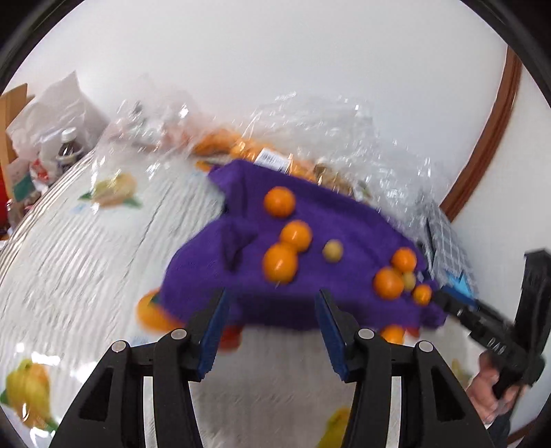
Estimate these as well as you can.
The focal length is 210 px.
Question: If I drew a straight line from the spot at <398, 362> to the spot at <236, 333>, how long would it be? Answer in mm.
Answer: 122 mm

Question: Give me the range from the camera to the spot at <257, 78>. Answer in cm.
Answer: 34.1 cm

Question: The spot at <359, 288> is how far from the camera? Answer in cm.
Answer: 23.3 cm

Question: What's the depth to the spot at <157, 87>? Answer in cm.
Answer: 31.9 cm

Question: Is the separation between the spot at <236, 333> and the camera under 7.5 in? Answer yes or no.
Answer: yes

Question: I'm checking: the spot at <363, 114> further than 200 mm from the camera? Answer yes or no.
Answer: yes

